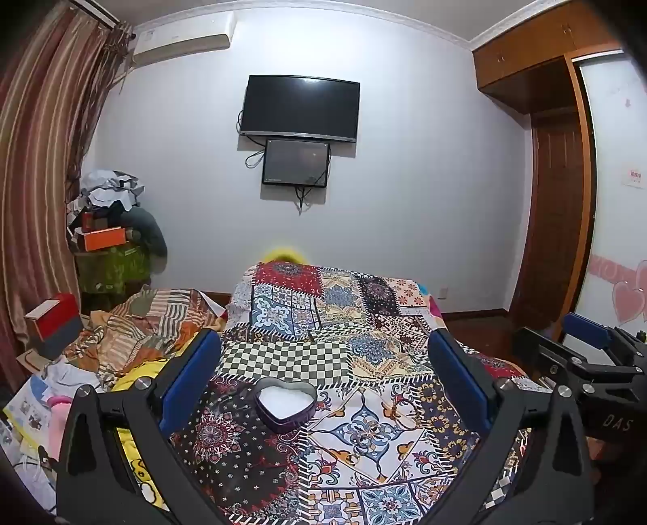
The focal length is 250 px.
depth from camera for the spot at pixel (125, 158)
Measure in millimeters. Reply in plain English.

From the viewpoint of this photo, the spot at pixel (125, 158) is 1280 millimeters away.

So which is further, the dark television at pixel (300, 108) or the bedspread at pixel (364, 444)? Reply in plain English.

Of the dark television at pixel (300, 108) and the bedspread at pixel (364, 444), the more remote from the camera is the dark television.

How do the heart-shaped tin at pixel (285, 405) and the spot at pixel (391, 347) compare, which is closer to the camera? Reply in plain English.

Measured from the camera, the closer of the heart-shaped tin at pixel (285, 405) and the spot at pixel (391, 347) is the heart-shaped tin at pixel (285, 405).

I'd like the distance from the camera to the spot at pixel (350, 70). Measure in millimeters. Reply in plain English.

The depth of the spot at pixel (350, 70) is 1342 millimeters.

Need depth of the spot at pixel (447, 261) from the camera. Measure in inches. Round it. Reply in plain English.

The range from the camera to the spot at pixel (447, 261) is 71 inches.

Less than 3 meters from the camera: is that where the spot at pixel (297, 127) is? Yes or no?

yes

